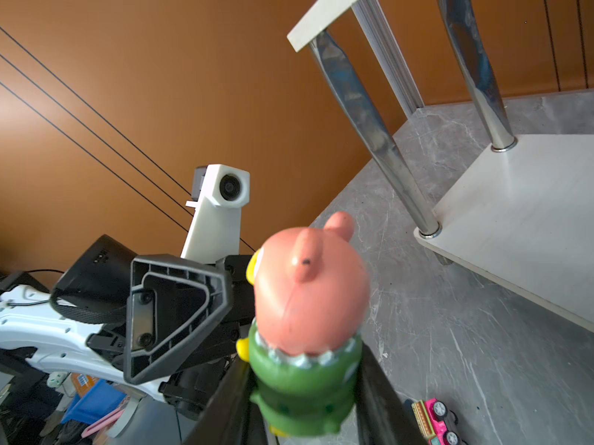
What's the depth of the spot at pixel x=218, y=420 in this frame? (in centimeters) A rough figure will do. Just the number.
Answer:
6
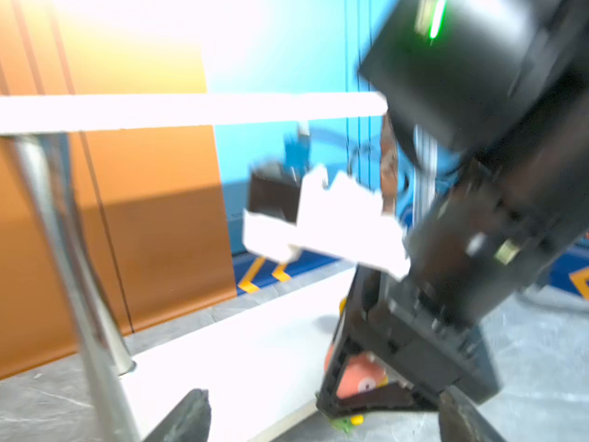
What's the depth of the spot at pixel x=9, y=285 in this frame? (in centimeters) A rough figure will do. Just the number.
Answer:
52
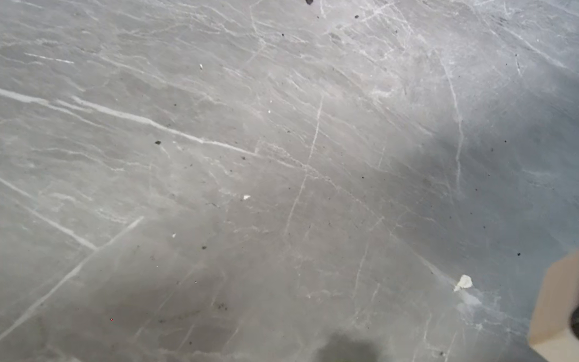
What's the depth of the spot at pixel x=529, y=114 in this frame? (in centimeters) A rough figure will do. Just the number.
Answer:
24
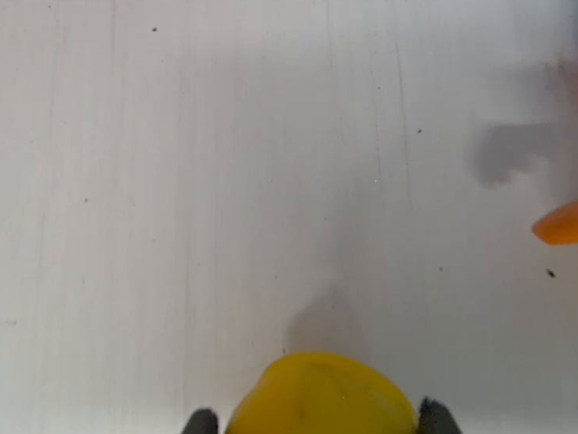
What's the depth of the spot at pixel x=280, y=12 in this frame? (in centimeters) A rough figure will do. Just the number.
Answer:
16
